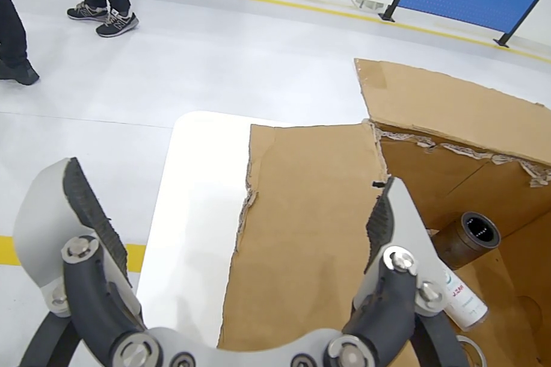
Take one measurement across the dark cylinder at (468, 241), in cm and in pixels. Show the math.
Actual span ≈ 5.1 cm
Opposite edges: (456, 220), (477, 258)
Span in the image = sqrt((477 - 456)^2 + (258 - 220)^2) = 43 px
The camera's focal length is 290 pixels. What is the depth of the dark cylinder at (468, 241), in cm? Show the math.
Depth = focal length * actual span / span in the image = 290 * 5.1 / 43 = 34.4 cm
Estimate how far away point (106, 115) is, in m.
1.32
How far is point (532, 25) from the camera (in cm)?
277.0
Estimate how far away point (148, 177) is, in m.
1.16
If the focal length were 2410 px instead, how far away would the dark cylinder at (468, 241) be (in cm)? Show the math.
Depth = focal length * actual span / span in the image = 2410 * 5.1 / 43 = 285.8 cm
